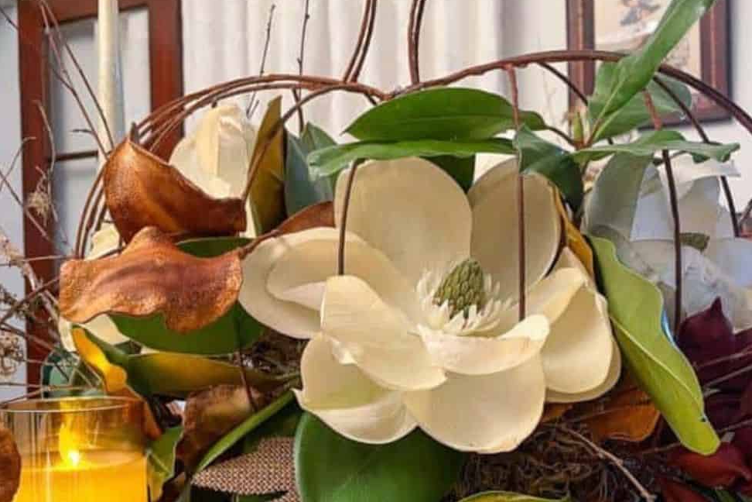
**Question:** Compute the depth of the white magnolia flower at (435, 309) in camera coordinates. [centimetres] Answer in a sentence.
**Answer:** The distance from the camera to the white magnolia flower at (435, 309) is 76 cm.

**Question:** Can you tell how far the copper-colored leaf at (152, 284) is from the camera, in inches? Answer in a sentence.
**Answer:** The distance between the lens and the copper-colored leaf at (152, 284) is 27 in.

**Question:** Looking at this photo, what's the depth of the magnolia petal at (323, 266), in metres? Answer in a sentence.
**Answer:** The camera is separated from the magnolia petal at (323, 266) by 0.76 m.

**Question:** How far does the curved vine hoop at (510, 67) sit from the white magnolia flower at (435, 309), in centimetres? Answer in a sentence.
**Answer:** Measured in 3D, the distance from the white magnolia flower at (435, 309) to the curved vine hoop at (510, 67) is 13 cm.

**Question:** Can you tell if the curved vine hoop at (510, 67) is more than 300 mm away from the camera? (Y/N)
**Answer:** Y

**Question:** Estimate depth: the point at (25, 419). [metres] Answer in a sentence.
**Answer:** The distance from the camera to the point at (25, 419) is 0.79 m.

